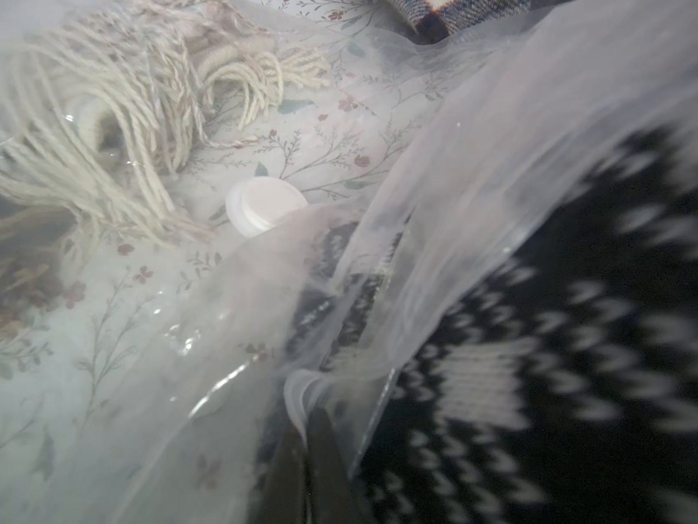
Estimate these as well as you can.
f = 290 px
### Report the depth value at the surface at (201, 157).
roughly 205 mm

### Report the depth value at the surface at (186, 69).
roughly 175 mm

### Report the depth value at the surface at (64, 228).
roughly 169 mm

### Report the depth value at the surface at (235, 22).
roughly 205 mm

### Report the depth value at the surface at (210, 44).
roughly 194 mm

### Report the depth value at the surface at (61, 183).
roughly 144 mm

